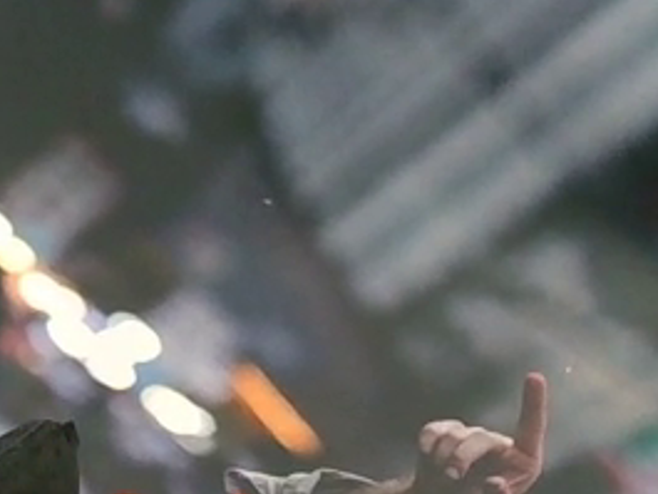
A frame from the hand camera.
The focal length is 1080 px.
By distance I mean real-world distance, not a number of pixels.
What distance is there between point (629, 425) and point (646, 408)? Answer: 0.4 cm
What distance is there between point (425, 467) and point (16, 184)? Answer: 8.0 cm
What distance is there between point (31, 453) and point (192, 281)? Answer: 4.6 cm
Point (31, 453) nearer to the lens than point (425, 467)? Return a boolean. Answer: True
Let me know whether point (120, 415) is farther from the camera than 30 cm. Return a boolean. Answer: False
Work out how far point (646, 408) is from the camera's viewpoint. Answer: 15.6 cm
